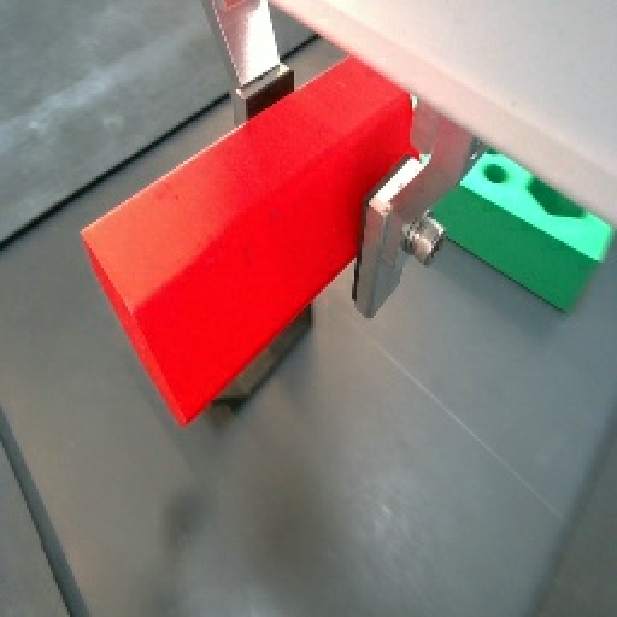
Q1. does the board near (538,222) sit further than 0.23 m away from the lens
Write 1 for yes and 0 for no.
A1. 1

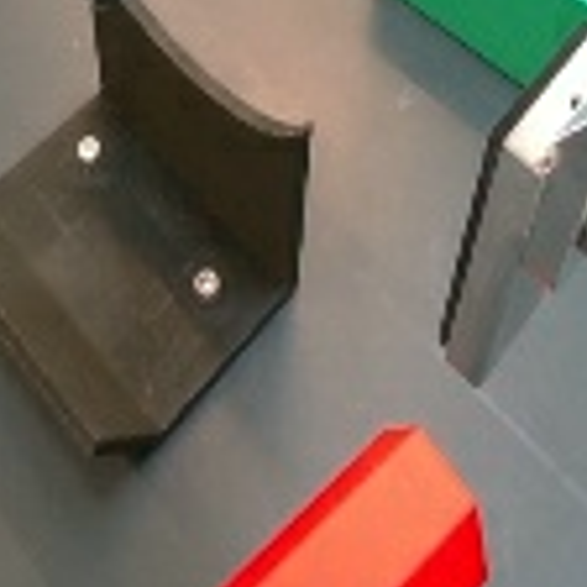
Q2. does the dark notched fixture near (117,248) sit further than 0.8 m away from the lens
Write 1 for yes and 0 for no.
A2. 0

